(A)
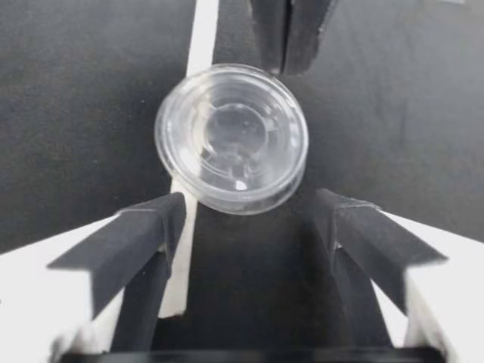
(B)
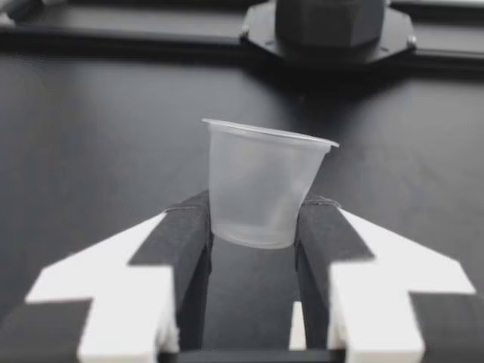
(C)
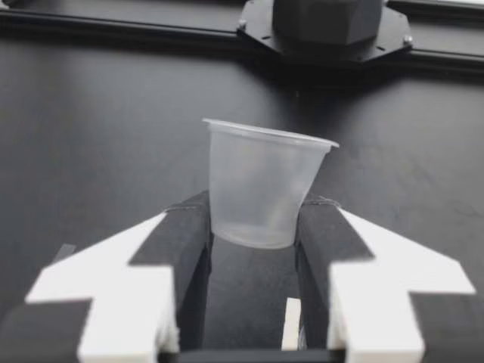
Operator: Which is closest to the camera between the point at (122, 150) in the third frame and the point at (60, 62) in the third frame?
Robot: The point at (122, 150) in the third frame
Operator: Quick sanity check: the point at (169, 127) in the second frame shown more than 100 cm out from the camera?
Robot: Nope
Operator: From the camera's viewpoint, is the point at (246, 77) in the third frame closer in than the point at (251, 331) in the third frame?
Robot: Nope
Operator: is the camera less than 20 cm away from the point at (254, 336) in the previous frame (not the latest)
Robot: Nope
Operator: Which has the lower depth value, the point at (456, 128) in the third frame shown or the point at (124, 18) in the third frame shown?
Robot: The point at (456, 128) in the third frame shown
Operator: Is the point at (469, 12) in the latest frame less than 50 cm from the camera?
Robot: Nope
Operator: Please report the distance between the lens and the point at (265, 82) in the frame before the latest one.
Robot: 51.0 cm
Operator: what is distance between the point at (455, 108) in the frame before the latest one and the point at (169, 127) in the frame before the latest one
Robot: 27.7 cm
